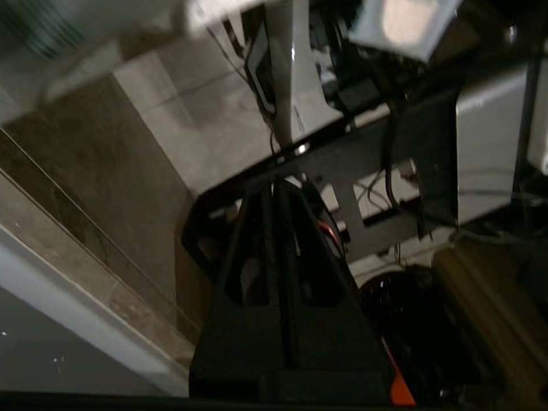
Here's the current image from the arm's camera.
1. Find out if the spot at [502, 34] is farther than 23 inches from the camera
No
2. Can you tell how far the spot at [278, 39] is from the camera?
I'd estimate 30.8 inches.
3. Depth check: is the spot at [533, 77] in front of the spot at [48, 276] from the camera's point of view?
Yes
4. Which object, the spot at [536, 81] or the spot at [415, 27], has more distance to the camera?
The spot at [536, 81] sits farther back.
